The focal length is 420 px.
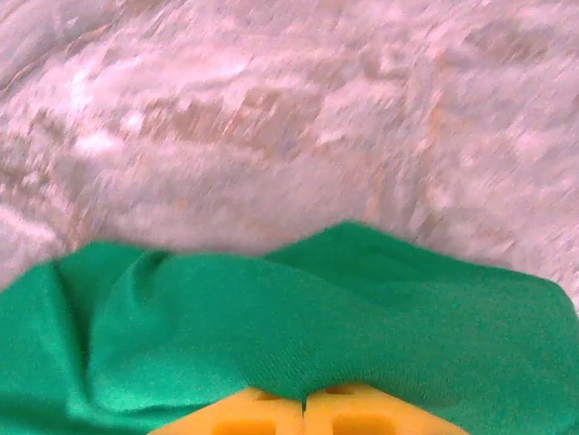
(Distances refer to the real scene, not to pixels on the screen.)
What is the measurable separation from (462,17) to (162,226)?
0.215m

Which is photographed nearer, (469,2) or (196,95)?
(469,2)

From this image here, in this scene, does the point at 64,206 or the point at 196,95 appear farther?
the point at 64,206

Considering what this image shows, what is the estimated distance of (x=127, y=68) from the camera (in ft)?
0.943

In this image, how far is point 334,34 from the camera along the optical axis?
0.247 m

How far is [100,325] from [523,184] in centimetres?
25.1

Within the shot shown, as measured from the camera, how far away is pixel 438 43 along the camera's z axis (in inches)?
9.04

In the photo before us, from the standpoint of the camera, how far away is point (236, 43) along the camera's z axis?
10.41 inches

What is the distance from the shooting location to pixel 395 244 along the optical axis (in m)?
0.230

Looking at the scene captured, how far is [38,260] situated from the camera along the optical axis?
1.007ft

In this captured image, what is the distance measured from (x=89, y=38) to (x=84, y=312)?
0.187 metres

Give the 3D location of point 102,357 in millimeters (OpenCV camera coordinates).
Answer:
(-105, 79, 235)

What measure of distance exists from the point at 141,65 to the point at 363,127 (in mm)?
154

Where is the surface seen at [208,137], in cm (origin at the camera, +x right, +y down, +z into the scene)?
(-5.1, -5.0, 26.9)

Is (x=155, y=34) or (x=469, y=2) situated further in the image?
(x=155, y=34)

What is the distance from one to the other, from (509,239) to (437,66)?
0.100m

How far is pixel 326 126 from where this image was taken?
0.811 ft

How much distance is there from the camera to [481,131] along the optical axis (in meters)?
0.223

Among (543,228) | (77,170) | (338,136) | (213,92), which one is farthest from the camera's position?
(77,170)

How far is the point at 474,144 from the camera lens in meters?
0.223

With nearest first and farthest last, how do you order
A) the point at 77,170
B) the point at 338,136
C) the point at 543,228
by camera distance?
the point at 543,228
the point at 338,136
the point at 77,170

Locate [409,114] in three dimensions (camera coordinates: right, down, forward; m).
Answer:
(0.066, -0.057, 0.233)

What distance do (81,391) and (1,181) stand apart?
0.172 m
